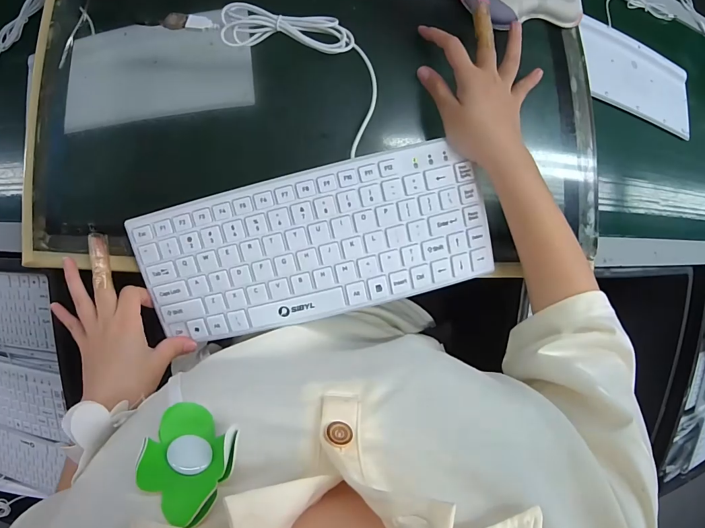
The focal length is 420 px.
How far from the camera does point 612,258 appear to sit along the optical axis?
1.659 ft

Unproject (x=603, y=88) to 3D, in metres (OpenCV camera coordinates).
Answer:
(0.372, -0.232, 0.477)

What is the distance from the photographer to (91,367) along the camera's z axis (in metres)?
0.276

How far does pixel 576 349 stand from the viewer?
287 millimetres

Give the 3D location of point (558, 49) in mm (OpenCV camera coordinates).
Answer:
(243, -225, 378)

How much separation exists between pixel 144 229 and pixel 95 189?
79 millimetres

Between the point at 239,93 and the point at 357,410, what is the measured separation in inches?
13.76

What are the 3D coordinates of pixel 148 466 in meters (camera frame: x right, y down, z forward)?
(-0.103, 0.112, 0.185)

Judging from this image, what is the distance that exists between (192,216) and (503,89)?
0.944 feet

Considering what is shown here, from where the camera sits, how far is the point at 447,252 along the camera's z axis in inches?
13.95

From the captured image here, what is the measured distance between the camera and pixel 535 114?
37.3cm

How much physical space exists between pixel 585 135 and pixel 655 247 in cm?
27.7

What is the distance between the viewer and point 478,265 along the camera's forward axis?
14.27 inches

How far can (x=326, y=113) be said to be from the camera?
392mm

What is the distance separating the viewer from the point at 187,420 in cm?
21.1

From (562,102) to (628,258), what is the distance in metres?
0.277

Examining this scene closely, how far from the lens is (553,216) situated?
1.052 ft

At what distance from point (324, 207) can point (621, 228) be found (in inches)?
17.54
